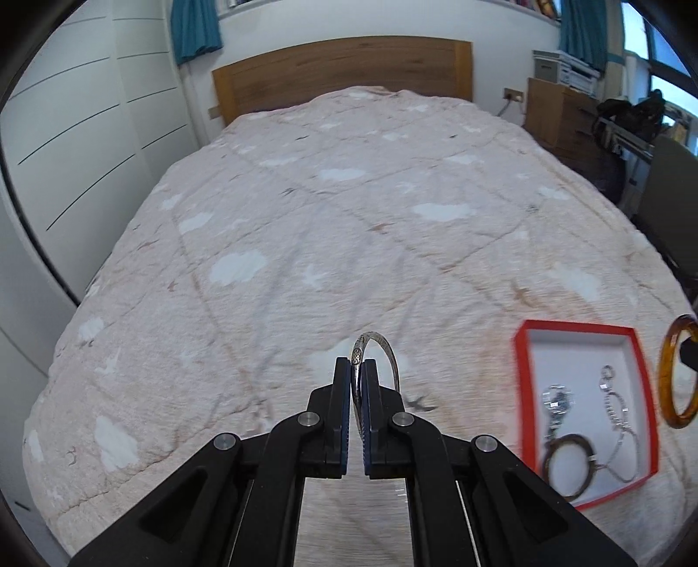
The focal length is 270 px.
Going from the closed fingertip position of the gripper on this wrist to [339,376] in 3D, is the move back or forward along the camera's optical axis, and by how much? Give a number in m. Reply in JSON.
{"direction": "back", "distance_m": 0.026}

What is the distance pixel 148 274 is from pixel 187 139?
148.2 centimetres

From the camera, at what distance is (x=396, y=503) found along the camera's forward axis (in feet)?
0.59

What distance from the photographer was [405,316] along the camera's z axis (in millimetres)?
307

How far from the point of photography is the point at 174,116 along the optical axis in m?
1.09

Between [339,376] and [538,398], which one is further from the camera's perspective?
[538,398]

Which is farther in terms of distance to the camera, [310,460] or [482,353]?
[482,353]

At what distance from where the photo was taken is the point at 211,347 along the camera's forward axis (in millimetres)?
298

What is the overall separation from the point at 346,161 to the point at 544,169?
598mm

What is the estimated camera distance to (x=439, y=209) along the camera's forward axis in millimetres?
461

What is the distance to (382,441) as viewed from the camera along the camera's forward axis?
70mm

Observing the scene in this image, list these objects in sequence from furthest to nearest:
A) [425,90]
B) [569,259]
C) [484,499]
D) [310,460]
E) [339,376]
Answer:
[425,90] > [569,259] > [339,376] > [310,460] > [484,499]

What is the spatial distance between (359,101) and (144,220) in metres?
1.02

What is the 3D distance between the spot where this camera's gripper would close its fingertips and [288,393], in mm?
158

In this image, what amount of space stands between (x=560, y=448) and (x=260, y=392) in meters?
0.32

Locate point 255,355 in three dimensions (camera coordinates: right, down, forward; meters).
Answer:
(-0.114, 0.067, 0.289)

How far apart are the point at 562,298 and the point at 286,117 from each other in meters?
1.26

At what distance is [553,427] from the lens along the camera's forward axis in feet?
0.64

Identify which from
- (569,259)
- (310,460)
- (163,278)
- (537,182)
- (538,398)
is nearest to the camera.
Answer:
(310,460)

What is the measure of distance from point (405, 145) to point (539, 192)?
1.376ft

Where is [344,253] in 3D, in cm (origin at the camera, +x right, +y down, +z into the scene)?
(-1.4, -6.4, 39.0)

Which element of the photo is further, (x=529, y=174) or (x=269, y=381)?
(x=529, y=174)

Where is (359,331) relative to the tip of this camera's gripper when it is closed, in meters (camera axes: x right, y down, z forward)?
(0.006, 0.003, 0.168)

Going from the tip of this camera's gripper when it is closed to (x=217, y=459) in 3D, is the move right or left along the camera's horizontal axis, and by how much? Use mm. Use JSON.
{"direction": "left", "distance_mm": 34}

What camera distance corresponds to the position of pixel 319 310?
32.3 centimetres

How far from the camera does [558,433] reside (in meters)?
0.19

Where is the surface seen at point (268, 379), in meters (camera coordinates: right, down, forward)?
(-0.093, 0.088, 0.270)
